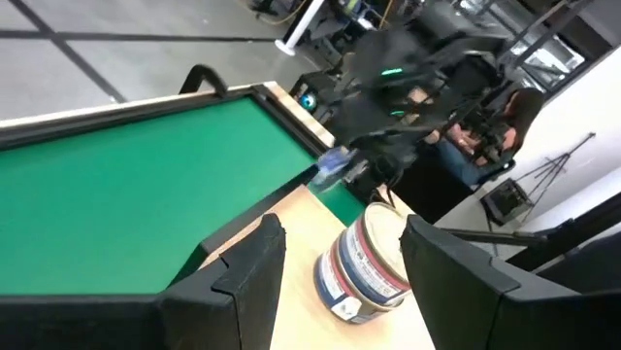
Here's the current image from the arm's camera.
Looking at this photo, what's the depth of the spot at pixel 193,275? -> Estimated at 0.066 m.
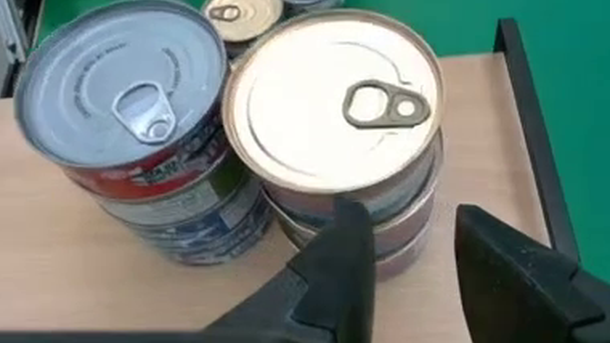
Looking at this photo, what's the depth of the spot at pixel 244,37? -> Estimated at 0.531 m.
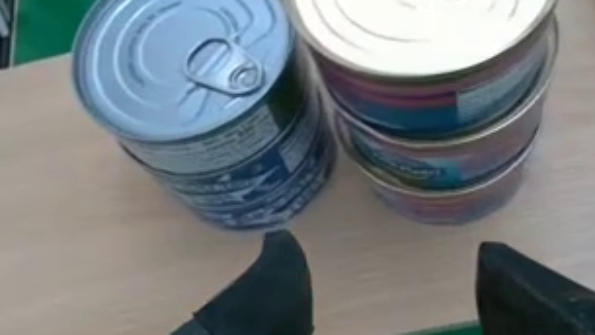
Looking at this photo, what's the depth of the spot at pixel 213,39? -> Estimated at 0.236 m.
